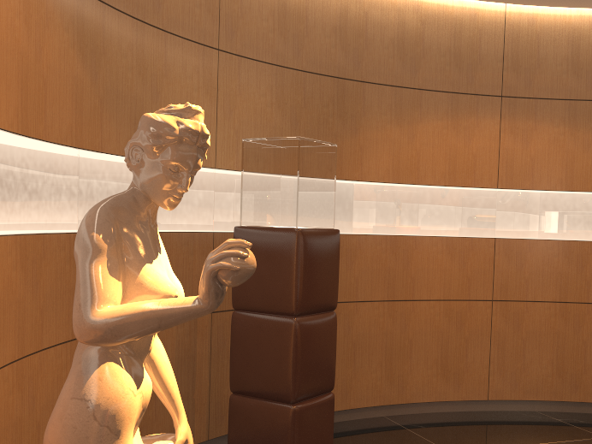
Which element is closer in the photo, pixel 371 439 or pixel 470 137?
pixel 371 439

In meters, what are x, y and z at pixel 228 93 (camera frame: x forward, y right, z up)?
(4.93, -0.43, 0.82)

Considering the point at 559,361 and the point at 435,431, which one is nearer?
the point at 435,431

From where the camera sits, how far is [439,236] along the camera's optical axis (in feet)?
19.9

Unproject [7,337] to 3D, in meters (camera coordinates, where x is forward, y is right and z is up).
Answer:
(3.01, -1.14, -0.46)

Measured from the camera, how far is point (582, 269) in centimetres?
620

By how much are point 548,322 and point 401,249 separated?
1434 millimetres

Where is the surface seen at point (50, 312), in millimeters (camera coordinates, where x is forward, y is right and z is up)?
(3428, -1106, -409)

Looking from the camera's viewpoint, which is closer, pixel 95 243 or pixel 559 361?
pixel 95 243

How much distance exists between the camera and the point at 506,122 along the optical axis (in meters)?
6.18

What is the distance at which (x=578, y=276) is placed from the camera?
620 cm

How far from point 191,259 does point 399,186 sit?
1.99 meters

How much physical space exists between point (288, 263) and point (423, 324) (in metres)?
2.23

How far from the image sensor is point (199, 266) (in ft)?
15.6

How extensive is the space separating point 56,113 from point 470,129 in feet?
12.0

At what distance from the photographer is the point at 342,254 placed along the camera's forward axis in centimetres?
569

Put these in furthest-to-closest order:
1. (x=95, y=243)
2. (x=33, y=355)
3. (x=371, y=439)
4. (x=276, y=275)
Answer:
1. (x=371, y=439)
2. (x=276, y=275)
3. (x=33, y=355)
4. (x=95, y=243)

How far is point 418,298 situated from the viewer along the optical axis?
6015 millimetres

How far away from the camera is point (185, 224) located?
15.2ft

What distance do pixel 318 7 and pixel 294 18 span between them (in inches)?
9.8

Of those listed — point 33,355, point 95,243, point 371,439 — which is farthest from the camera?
point 371,439

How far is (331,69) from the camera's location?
5.60 m

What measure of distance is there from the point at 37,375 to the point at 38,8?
1563 millimetres
